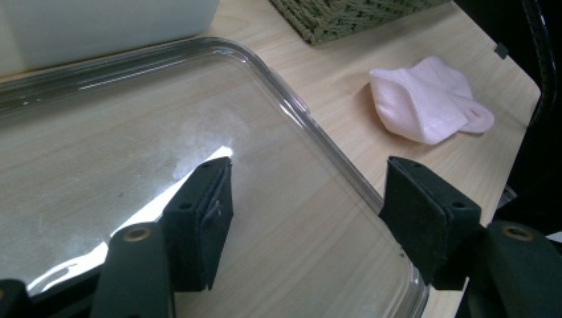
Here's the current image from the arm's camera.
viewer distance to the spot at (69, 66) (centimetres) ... 13.7
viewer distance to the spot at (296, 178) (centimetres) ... 16.6
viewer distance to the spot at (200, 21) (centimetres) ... 17.4
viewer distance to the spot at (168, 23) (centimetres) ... 15.7
